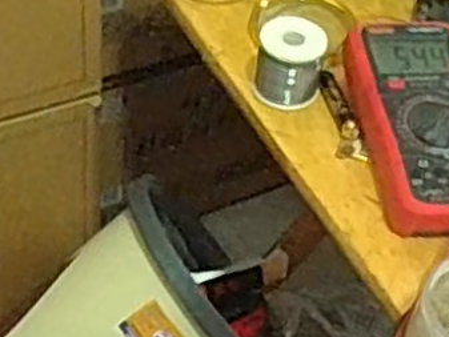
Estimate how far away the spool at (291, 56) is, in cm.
70.4
